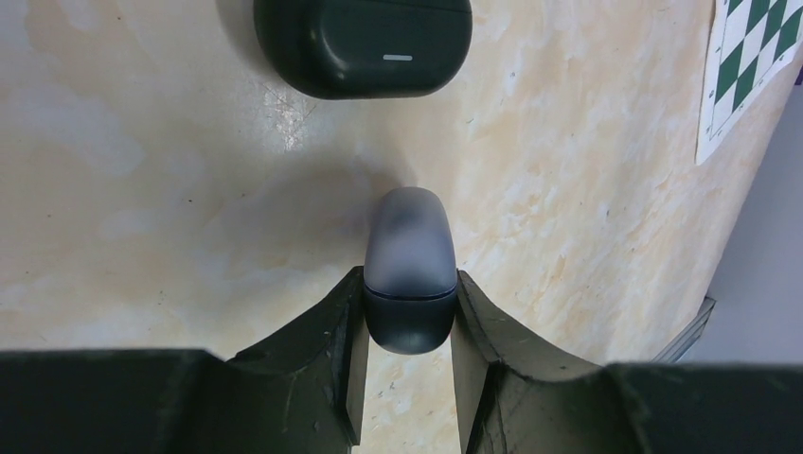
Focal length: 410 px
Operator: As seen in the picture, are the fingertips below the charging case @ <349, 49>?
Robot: yes
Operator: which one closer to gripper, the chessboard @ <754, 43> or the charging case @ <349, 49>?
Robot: charging case
